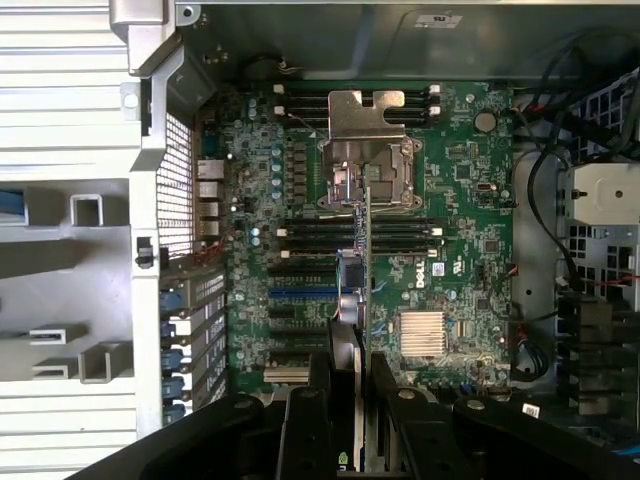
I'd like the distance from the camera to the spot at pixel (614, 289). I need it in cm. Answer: It's about 33.2 cm away.
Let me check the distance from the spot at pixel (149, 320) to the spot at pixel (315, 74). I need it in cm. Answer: It comes to 26.8 cm.
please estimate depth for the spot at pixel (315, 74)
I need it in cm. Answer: I'd estimate 37.6 cm.
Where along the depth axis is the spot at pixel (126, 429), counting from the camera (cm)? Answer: 41.9 cm.
